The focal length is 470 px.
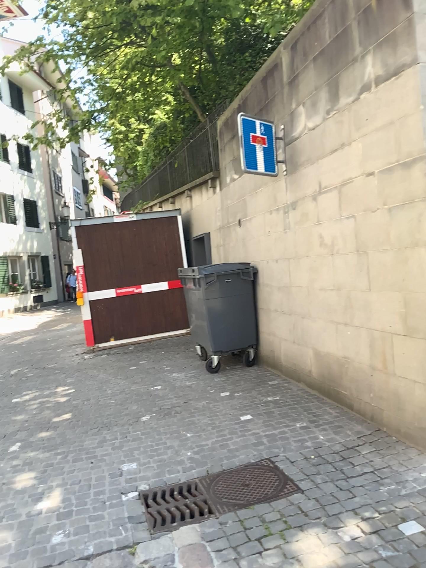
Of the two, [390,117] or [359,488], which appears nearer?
[359,488]

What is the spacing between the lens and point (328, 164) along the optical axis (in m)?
4.00

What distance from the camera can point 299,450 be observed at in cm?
333

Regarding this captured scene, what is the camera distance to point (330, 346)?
4215mm

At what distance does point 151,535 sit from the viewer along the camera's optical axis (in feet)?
8.30

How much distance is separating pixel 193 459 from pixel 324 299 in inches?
71.6

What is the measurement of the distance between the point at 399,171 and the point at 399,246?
0.50 m

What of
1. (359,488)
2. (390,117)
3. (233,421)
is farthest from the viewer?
(233,421)

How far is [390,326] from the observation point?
10.9 feet

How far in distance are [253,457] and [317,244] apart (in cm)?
199

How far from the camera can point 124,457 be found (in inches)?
141

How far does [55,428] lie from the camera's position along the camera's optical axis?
4309 millimetres

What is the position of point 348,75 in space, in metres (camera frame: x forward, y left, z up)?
(3.62, -1.03, 1.58)

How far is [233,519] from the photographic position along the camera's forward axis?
8.48 ft

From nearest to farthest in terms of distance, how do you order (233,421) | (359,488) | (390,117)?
1. (359,488)
2. (390,117)
3. (233,421)

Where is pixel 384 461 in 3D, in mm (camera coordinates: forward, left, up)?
(3020, -1085, -1144)

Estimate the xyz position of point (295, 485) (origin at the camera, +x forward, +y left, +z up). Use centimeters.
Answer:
(285, -49, -123)

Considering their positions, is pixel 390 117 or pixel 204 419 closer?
pixel 390 117

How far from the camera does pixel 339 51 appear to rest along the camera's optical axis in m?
3.73

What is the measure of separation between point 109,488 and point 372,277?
2.36m

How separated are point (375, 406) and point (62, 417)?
289 centimetres

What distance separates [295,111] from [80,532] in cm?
395
